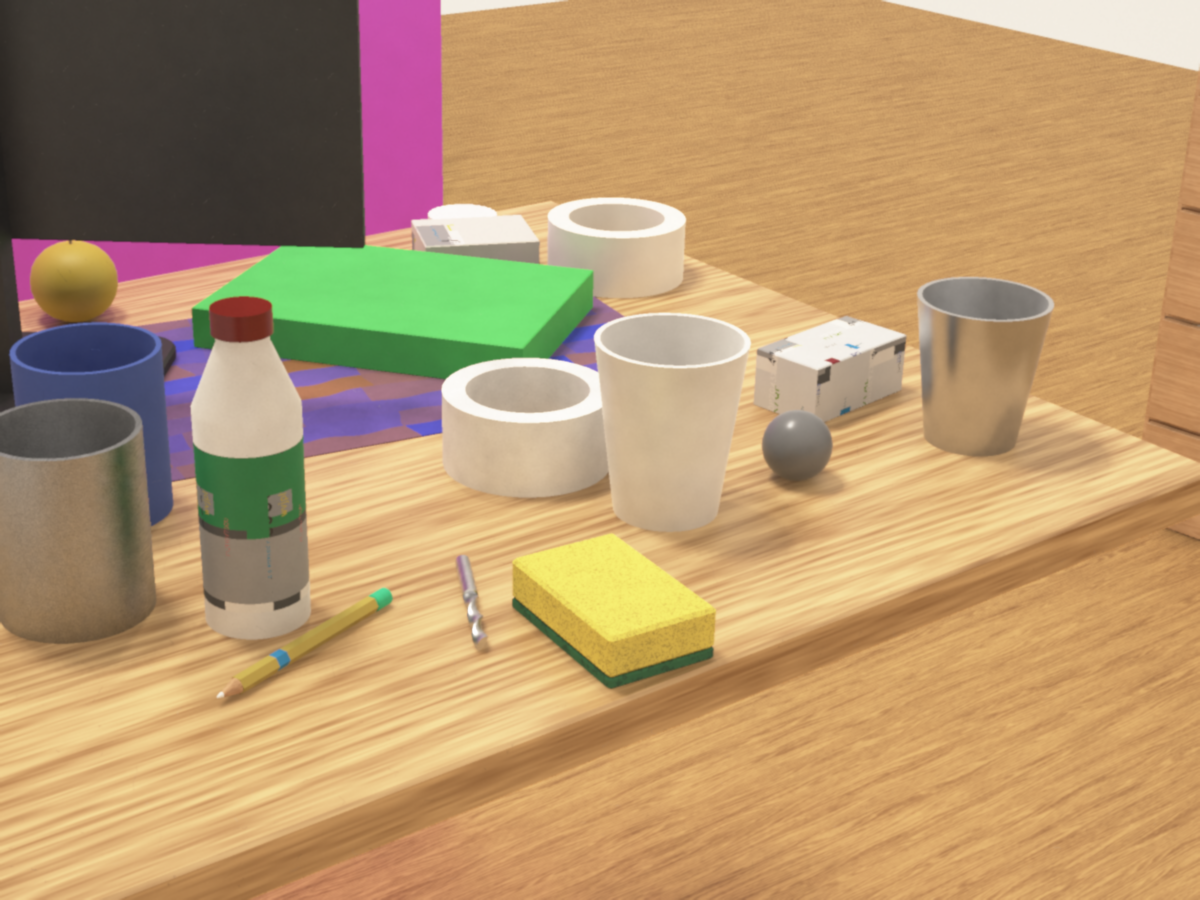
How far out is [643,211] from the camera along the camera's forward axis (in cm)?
148.3

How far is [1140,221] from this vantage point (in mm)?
4349

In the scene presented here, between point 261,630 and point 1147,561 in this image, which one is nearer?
point 261,630

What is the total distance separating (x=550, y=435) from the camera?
1082 millimetres

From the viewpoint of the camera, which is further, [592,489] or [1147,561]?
[1147,561]

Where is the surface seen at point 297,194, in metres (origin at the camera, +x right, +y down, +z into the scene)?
(-0.190, -0.160, 1.165)

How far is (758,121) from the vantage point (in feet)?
16.897

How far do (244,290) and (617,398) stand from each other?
16.01 inches

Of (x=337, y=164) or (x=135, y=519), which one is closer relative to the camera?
(x=135, y=519)

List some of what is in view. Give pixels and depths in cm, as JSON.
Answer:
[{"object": "mug", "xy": [74, 521], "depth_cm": 90.2}, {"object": "sponge", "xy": [613, 610], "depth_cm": 91.2}]

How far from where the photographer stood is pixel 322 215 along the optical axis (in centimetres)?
117.1

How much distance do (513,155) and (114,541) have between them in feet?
12.867

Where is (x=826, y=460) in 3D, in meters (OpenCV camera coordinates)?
(0.135, 0.006, 1.111)

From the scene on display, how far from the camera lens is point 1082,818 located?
2.139 meters

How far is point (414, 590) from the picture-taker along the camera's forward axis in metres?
0.987

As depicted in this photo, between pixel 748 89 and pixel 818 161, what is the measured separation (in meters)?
0.812

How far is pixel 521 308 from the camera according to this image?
130.6 centimetres

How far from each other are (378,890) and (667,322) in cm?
109.1
